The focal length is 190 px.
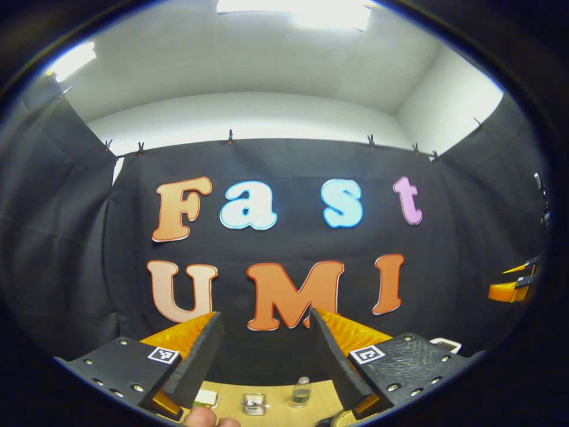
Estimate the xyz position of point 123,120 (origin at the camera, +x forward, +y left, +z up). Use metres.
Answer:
(0.981, 1.339, 0.938)

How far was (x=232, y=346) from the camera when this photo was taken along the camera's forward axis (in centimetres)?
44.0

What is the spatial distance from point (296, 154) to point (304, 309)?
2.067 feet

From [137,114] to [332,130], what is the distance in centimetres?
157.8

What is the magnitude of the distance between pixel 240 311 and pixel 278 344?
17.9 cm

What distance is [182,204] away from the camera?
2.018 feet

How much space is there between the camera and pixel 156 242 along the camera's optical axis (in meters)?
0.56

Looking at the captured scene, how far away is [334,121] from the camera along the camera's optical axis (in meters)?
1.20

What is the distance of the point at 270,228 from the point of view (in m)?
0.61

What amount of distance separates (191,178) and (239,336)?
26.06 inches

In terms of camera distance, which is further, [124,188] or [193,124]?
[193,124]

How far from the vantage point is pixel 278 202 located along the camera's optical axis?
25.55 inches

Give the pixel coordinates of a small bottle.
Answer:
(301,391)

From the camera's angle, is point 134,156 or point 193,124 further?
point 193,124

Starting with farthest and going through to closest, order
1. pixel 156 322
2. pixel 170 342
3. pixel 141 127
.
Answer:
pixel 141 127
pixel 156 322
pixel 170 342

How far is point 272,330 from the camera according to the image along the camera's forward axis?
0.47m

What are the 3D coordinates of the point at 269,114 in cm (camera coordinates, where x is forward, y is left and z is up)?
(113.0, 8.4, 77.0)

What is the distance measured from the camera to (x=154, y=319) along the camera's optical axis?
446mm
